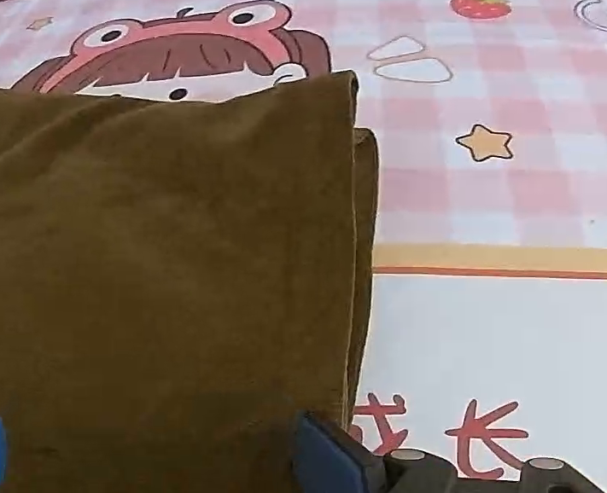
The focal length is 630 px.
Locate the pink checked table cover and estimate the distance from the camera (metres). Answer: (550, 113), 0.28 m
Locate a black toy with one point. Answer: black toy not visible
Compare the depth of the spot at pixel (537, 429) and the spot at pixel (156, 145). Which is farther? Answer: spot at pixel (156, 145)
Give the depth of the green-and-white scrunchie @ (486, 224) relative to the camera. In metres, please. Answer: not in frame
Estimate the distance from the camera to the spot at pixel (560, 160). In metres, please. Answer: 0.26
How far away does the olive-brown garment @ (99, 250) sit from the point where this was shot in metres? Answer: 0.22
